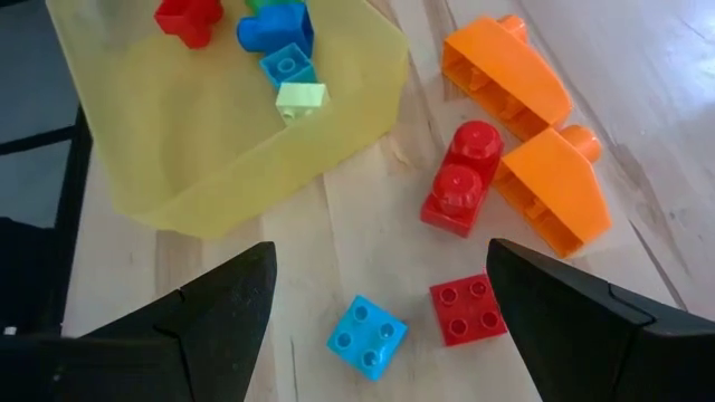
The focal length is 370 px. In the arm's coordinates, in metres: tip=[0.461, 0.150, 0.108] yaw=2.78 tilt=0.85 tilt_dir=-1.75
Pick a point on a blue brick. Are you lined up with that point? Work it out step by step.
Blue brick: at (366, 334)
Where the gripper would land if it went straight down: (415, 318)
Gap right in the image ≈ -0.025 m
Gap up in the image ≈ -0.010 m
Image right, in the arm's axes = (cos(yaw), sin(yaw)) = (cos(2.78), sin(2.78)) = (-0.935, 0.354)
Image up, in the arm's axes = (-sin(yaw), cos(yaw)) = (-0.354, -0.935)
Move = gap right * image right + gap up * image up = -0.025 * (-0.935, 0.354) + (-0.010) * (-0.354, -0.935) = (0.027, 0.001) m
Goal = tip + move = (0.461, 0.150) + (0.027, 0.001) = (0.488, 0.151) m
Distance to move = sqrt(0.027^2 + 0.001^2) = 0.027 m
Lined up (within 0.02 m)? 0.027 >= 0.02, so no
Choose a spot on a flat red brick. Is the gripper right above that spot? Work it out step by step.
Flat red brick: at (468, 309)
Where the gripper would land if it went straight down: (415, 318)
Gap right in the image ≈ 0.028 m
Gap up in the image ≈ 0.000 m
Image right, in the arm's axes = (cos(yaw), sin(yaw)) = (cos(2.78), sin(2.78)) = (-0.935, 0.354)
Image up, in the arm's axes = (-sin(yaw), cos(yaw)) = (-0.354, -0.935)
Move = gap right * image right + gap up * image up = 0.028 * (-0.935, 0.354) + 0.000 * (-0.354, -0.935) = (-0.026, 0.010) m
Goal = tip + move = (0.461, 0.150) + (-0.026, 0.010) = (0.435, 0.160) m
Distance to move = sqrt((-0.026)^2 + 0.010^2) = 0.028 m
Lined up (within 0.02 m)? 0.028 >= 0.02, so no
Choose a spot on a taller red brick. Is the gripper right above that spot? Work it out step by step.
Taller red brick: at (459, 179)
Where the gripper would land if it went straight down: (415, 318)
Gap right in the image ≈ 0.031 m
Gap up in the image ≈ 0.066 m
Image right, in the arm's axes = (cos(yaw), sin(yaw)) = (cos(2.78), sin(2.78)) = (-0.935, 0.354)
Image up, in the arm's axes = (-sin(yaw), cos(yaw)) = (-0.354, -0.935)
Move = gap right * image right + gap up * image up = 0.031 * (-0.935, 0.354) + 0.066 * (-0.354, -0.935) = (-0.052, -0.051) m
Goal = tip + move = (0.461, 0.150) + (-0.052, -0.051) = (0.409, 0.099) m
Distance to move = sqrt((-0.052)^2 + (-0.051)^2) = 0.073 m
Lined up (within 0.02 m)? 0.073 >= 0.02, so no
